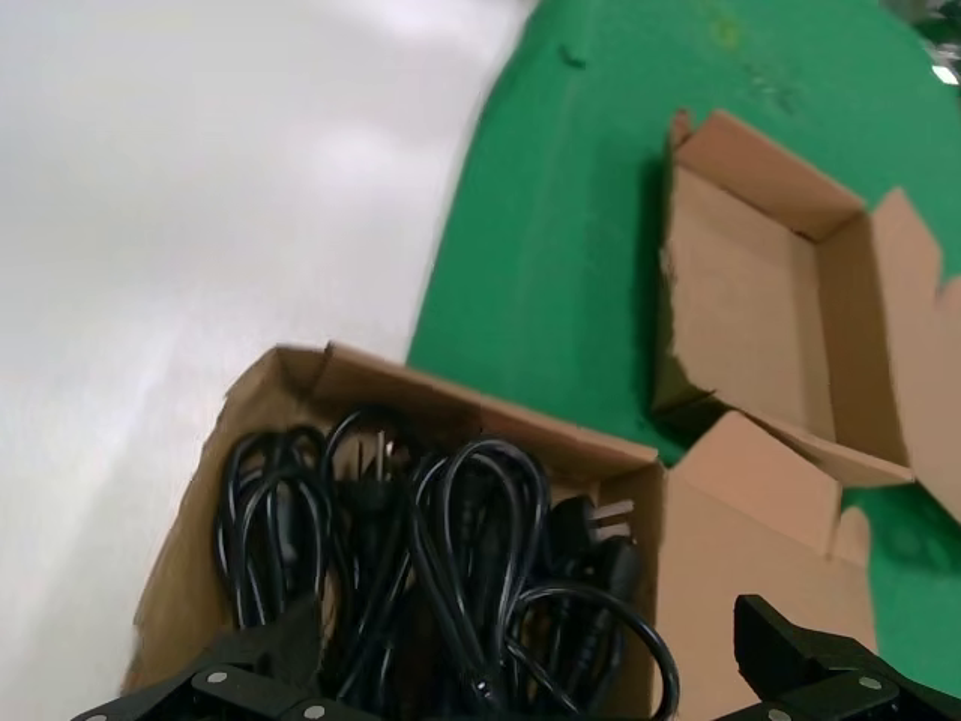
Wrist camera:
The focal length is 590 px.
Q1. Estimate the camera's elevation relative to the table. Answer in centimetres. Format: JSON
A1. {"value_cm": 29.5}

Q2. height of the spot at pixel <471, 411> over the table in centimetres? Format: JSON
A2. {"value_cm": 4.8}

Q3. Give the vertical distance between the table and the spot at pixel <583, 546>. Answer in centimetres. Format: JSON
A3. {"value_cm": 3.6}

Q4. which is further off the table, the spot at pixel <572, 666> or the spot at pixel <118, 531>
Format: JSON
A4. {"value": "spot at pixel <572, 666>"}

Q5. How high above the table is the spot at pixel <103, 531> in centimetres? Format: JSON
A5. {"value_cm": 0.0}

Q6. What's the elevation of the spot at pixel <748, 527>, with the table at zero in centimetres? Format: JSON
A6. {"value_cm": 3.4}

